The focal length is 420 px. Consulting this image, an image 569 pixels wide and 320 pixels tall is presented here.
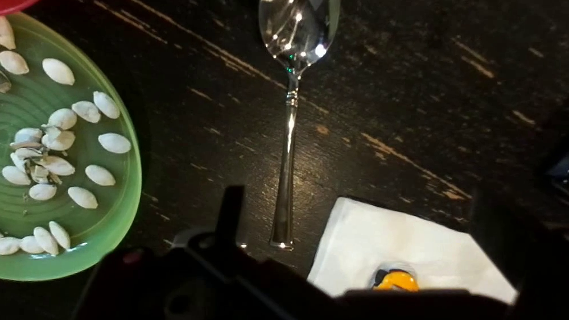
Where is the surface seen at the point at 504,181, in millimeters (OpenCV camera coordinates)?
(140, 13, 266)

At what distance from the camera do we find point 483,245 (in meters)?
0.15

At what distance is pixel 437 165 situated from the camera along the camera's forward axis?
264 millimetres

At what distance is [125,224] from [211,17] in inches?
5.57

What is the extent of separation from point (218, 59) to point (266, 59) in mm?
28

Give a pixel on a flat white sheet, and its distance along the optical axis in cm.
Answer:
(381, 241), 28.6 cm

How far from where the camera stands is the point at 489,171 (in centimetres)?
26.4

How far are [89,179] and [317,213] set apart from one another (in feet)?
0.50

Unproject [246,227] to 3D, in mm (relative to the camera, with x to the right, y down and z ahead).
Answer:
(-27, 47, 291)

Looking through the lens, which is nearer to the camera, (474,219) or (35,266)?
(474,219)

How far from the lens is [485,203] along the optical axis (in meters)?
0.15

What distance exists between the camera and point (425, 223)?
11.01 inches

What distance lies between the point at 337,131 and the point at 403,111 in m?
0.04

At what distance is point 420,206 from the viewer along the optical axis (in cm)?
27.7

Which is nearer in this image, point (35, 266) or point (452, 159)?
point (452, 159)

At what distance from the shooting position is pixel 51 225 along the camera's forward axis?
28.7 cm

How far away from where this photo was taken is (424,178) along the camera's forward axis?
0.880ft

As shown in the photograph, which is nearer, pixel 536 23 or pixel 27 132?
pixel 536 23
